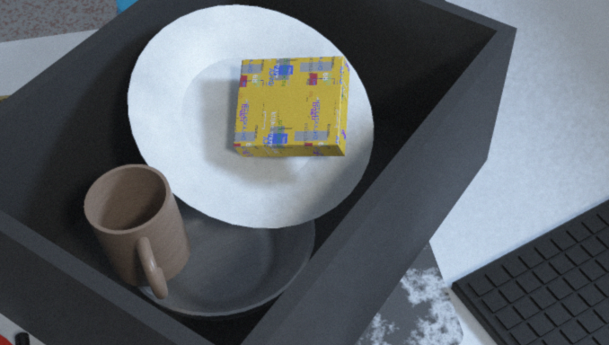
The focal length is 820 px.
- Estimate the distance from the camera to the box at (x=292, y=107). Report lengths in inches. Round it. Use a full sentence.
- The estimated depth of the box at (x=292, y=107) from the camera is 27 inches.
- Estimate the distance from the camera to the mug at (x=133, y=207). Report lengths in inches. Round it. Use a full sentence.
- The estimated depth of the mug at (x=133, y=207) from the camera is 27 inches.
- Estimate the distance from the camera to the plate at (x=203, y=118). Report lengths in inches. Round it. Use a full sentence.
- The estimated depth of the plate at (x=203, y=118) from the camera is 28 inches.
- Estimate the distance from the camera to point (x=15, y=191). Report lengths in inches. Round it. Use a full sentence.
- The estimated depth of point (x=15, y=191) from the camera is 27 inches.
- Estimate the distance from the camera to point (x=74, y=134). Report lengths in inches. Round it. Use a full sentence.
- The estimated depth of point (x=74, y=134) from the camera is 28 inches.
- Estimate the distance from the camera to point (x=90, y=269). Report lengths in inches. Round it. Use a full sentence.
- The estimated depth of point (x=90, y=269) from the camera is 21 inches.
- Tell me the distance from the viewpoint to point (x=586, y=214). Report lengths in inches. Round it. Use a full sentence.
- Point (x=586, y=214) appears at a camera distance of 30 inches.
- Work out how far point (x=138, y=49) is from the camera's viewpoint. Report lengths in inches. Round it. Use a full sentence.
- The distance from the camera to point (x=138, y=49) is 29 inches.
